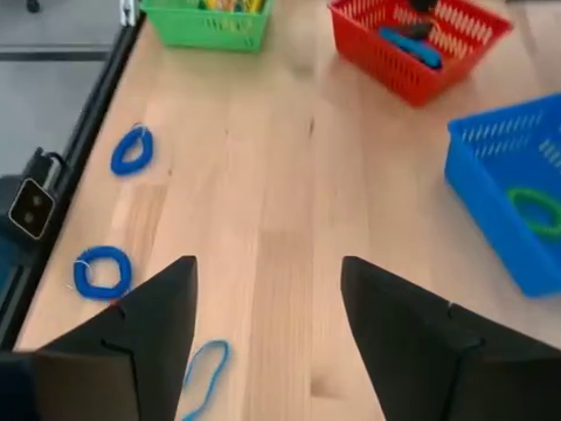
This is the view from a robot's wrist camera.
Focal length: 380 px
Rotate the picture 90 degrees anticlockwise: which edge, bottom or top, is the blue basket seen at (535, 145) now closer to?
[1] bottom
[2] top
[2] top

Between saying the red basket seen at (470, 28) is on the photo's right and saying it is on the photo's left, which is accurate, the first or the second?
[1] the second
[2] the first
[2] the first

